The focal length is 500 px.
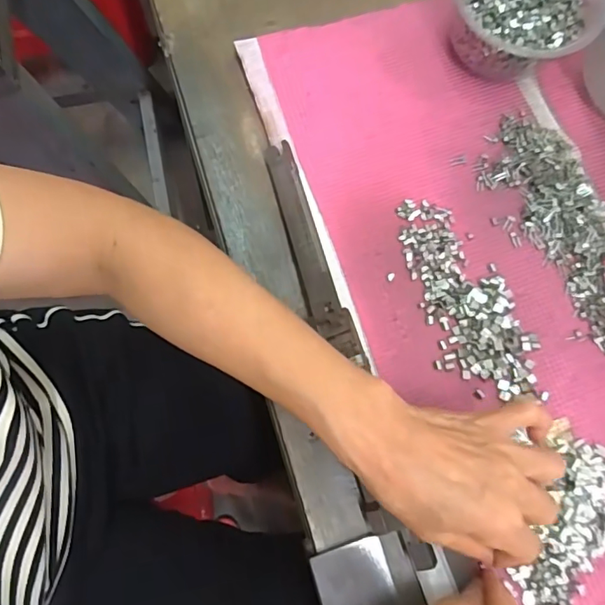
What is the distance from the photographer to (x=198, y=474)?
0.588 meters

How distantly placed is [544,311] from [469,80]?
20.4cm

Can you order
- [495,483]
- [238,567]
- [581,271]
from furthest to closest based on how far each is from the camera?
[238,567] → [581,271] → [495,483]

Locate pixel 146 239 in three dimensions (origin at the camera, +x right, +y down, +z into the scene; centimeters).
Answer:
(-10.0, -4.1, 31.1)

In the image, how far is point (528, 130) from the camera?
0.423 meters

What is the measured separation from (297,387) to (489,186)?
23.9 centimetres

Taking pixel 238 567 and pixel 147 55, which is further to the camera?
pixel 147 55

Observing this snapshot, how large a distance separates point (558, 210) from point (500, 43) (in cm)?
13.5

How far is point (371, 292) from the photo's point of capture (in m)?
0.387

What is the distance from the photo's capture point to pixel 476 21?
1.261ft

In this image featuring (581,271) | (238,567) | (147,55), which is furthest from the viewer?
(147,55)

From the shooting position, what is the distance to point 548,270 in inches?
15.89

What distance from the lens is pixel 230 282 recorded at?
319 mm

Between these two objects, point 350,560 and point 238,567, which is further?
point 238,567

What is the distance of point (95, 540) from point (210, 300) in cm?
36.9

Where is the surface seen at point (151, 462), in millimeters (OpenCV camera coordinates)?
(-172, 177, 566)

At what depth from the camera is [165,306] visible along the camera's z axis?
1.008 ft

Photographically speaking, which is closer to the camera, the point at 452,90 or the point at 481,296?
the point at 481,296

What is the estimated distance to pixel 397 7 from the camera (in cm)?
44.6

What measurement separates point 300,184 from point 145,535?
1.337 feet

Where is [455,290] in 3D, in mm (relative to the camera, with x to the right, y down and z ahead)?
(113, -11, 390)

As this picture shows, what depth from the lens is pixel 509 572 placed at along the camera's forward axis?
353 mm

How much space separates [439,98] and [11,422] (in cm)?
40.3
